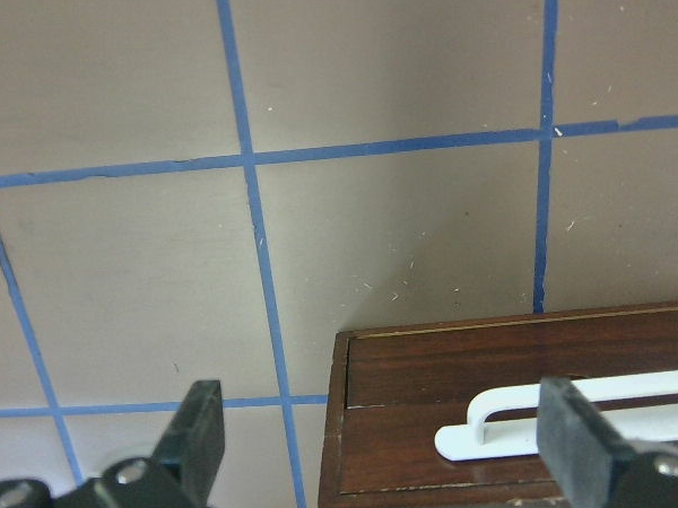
Say the depth of the surface at <130, 324>. Give it in mm. Reply in plain English.
That's 494 mm.
How far off is the surface at <97, 89> from whoever took this picture (mm)? Reply in plain English.
421 mm or so.
Range to the surface at <261, 208> (mm)? Reply in plain English.
Maybe 447 mm.
Give me the depth of the surface at <302, 60>. Give it in mm. Reply in plain English.
Around 405 mm.
From the surface at <302, 60>, how far is the surface at <261, 208> (mm)? Reply in plain English.
They're about 123 mm apart.
Can you see whether the surface at <648, 481> or the surface at <574, 175> is farther from the camera? Reply in plain English.
It's the surface at <574, 175>.
please estimate depth for the surface at <268, 164>
Give it in mm. Reply in plain English.
About 434 mm.
